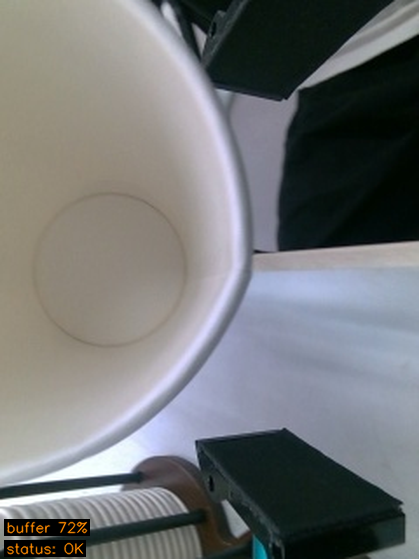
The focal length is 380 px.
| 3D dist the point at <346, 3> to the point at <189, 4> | 45.1 cm |
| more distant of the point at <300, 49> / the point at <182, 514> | The point at <182, 514> |
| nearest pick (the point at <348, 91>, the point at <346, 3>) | The point at <346, 3> |
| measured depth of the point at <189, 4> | 44.3 cm |
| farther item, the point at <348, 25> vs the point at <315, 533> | The point at <348, 25> |
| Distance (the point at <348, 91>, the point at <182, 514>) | 34.2 cm |
